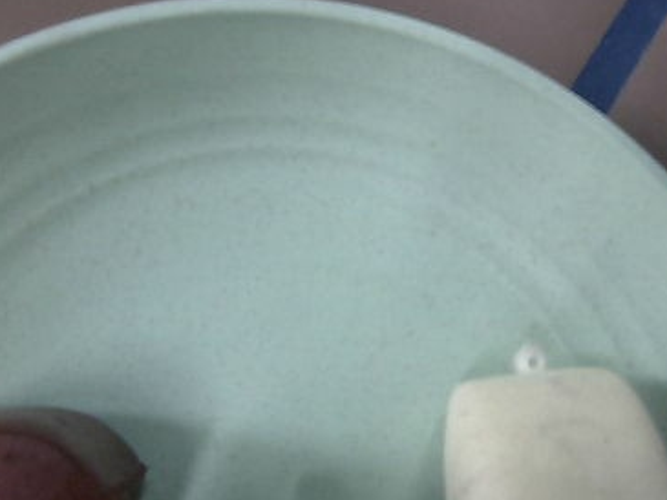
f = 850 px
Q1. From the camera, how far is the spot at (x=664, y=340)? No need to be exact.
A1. Approximately 16 cm.

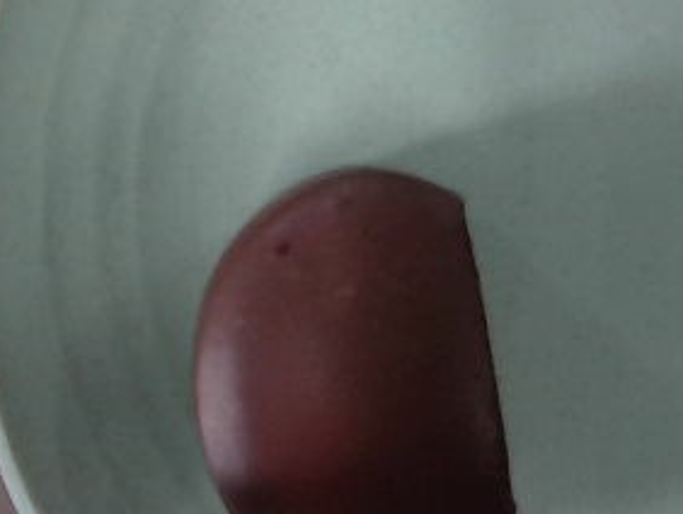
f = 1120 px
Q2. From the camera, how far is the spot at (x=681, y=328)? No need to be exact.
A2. Approximately 18 cm.

